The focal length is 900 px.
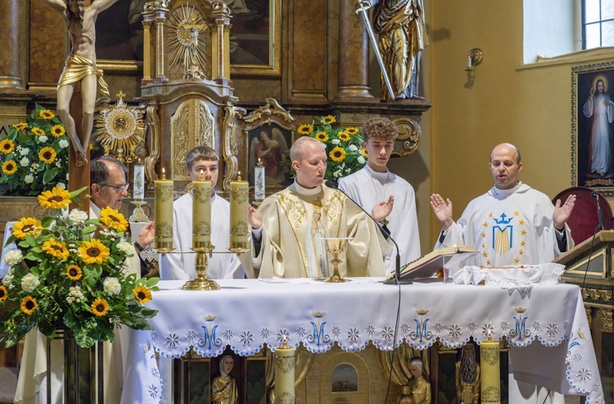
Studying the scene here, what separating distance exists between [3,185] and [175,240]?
11.9 ft

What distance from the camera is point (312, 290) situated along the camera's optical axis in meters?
4.14

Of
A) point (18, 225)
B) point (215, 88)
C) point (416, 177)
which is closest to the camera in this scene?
point (18, 225)

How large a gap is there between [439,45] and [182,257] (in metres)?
6.28

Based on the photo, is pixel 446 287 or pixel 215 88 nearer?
pixel 446 287

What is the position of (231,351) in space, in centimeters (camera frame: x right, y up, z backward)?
(-36, -71, -430)

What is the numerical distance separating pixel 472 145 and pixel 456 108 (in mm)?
511

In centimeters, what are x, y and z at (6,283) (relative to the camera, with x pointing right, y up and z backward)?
(-127, -35, -382)

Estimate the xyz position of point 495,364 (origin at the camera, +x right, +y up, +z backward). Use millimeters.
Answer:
(814, -699, -3902)

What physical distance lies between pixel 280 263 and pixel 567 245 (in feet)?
7.26

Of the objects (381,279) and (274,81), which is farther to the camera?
(274,81)

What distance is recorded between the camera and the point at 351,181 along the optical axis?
681 cm

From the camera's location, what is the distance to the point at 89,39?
5.53m

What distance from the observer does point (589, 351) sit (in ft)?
14.3

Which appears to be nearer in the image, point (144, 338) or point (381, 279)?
point (144, 338)

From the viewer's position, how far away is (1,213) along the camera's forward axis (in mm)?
8102

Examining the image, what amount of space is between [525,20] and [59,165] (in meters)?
5.30

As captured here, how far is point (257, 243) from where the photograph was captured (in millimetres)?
5012

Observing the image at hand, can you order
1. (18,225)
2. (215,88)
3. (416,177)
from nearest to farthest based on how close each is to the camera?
(18,225) → (215,88) → (416,177)

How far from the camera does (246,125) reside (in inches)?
368

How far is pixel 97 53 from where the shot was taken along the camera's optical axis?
9.88 m

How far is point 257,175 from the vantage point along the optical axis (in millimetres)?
7688

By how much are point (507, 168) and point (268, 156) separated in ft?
11.9
